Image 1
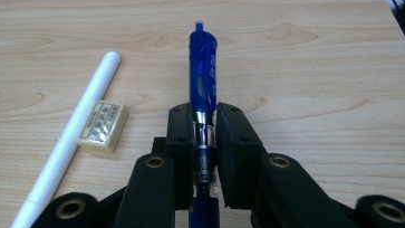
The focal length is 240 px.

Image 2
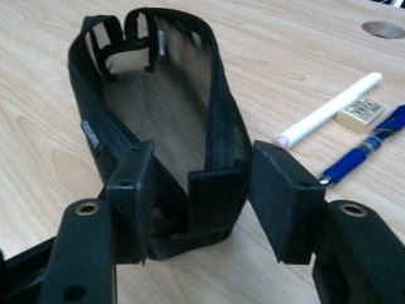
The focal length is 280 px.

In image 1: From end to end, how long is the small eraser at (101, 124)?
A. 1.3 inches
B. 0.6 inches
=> A
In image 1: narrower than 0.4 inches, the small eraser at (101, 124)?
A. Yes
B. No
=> B
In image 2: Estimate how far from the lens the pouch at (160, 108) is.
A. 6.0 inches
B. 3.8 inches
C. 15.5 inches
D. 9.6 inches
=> D
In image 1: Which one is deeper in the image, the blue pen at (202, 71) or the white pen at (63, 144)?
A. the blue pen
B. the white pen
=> B
